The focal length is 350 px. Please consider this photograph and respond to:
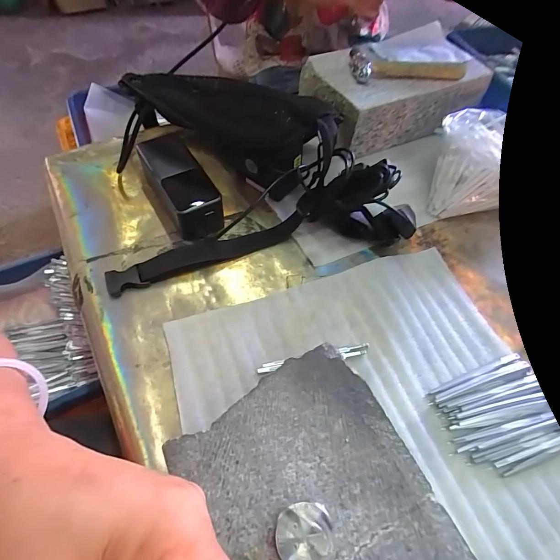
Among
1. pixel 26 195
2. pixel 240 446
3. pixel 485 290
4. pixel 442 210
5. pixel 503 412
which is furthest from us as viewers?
pixel 26 195

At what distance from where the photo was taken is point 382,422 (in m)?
0.251

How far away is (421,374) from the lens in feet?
1.083

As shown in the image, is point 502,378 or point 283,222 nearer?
point 502,378

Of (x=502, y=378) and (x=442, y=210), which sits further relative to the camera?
(x=442, y=210)

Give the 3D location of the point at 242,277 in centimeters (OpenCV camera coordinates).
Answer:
(-4.1, -0.3, 38.0)

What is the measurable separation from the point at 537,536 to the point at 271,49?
0.841 m

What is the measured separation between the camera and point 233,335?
1.123 feet

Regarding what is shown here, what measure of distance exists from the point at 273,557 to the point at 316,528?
0.034 metres

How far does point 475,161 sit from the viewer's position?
16.36 inches

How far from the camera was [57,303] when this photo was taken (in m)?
0.599

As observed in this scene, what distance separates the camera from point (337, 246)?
41.0cm

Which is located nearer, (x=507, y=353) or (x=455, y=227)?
(x=507, y=353)

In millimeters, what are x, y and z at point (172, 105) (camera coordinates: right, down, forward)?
(-147, -239, 475)

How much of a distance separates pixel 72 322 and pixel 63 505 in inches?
20.58

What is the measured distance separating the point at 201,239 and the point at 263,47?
574 millimetres

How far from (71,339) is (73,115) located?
683 millimetres

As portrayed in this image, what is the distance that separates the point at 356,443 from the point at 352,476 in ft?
0.068

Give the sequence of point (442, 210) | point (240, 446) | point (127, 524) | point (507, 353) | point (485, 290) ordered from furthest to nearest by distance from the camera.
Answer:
1. point (442, 210)
2. point (485, 290)
3. point (507, 353)
4. point (240, 446)
5. point (127, 524)

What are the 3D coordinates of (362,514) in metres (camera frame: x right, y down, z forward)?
(0.052, 0.149, 0.222)

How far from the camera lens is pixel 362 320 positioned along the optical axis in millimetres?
357

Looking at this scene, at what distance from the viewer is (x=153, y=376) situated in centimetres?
31.6

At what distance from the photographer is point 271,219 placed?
0.428 meters
